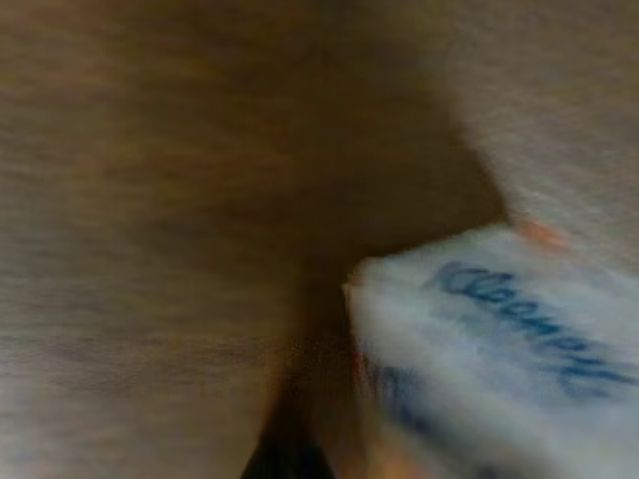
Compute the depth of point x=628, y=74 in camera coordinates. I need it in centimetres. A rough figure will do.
8
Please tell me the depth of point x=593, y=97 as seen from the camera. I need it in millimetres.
83
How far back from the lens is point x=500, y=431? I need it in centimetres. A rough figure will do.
8
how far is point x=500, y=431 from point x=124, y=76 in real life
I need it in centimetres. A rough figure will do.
6
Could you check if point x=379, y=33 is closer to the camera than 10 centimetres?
Yep.
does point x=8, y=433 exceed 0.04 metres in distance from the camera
Yep.
